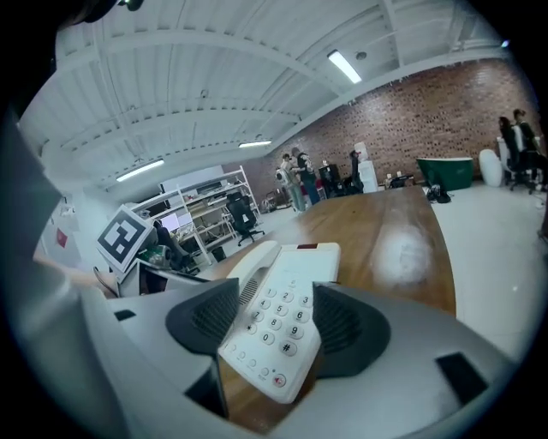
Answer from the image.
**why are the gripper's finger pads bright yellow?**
they're not yellow, the finger pads are dark grey or black.

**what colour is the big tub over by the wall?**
dark green

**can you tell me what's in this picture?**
a gripper is holding a push-button phone over a wooden table, in a big room with people and shelves in the background.

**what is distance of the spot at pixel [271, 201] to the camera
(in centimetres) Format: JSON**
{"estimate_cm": 546}

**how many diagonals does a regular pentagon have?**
a pentagon has five diagonals.

